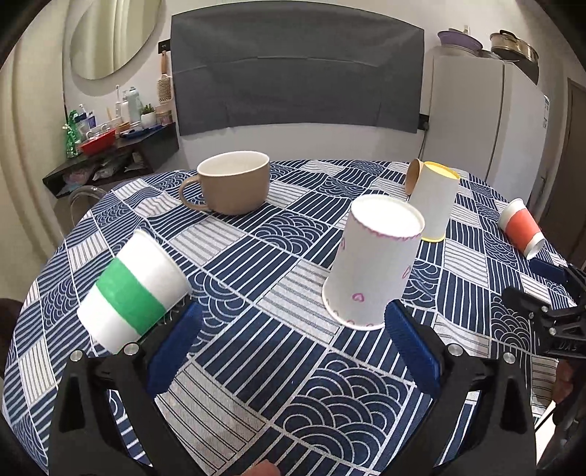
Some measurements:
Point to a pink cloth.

This image doesn't seem to have a pink cloth in it.

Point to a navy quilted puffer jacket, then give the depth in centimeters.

I'd need a view that shows the navy quilted puffer jacket, and this one doesn't.

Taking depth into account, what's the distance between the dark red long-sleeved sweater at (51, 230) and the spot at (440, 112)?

No dark red long-sleeved sweater in view, so I can't say.

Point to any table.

(278, 396)

